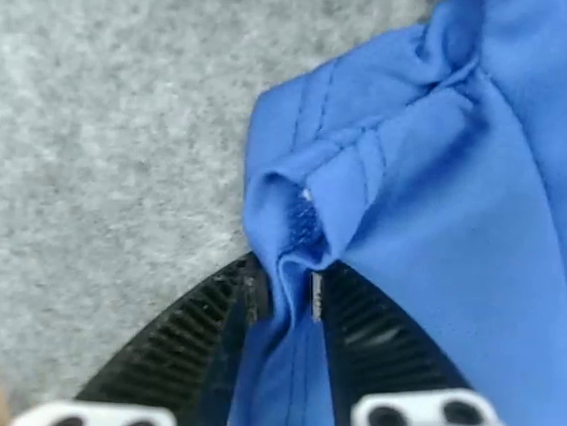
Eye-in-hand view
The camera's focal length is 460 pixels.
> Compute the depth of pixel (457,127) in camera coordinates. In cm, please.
10.2 cm
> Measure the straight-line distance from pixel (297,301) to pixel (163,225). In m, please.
0.040 m
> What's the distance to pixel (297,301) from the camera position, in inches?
4.6 in
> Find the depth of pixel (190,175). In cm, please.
11.2 cm
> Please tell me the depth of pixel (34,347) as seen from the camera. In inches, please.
5.4 in
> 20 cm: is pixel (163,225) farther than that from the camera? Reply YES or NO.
NO
